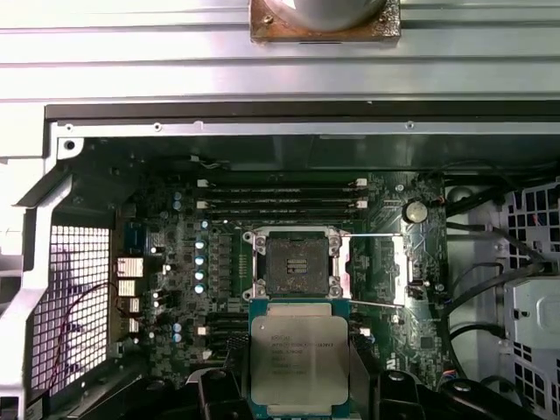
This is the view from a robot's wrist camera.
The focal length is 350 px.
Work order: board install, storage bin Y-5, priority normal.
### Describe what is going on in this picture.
The camera looks down into an open metal computer case with a green circuit board inside. A processor chip is held near the bottom of the view, close to an open socket on the board. Black cables run along the right side of the case.

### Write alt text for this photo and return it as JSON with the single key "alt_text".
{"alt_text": "Top-down view of an open computer case, with a processor chip held near an open socket on a green motherboard."}

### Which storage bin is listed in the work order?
Bin Y-5

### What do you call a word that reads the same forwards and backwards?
A palindrome

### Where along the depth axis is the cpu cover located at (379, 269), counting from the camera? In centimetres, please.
33

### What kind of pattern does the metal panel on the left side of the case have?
It has a grid of many small openings, like a mesh.

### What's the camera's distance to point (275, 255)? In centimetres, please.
33

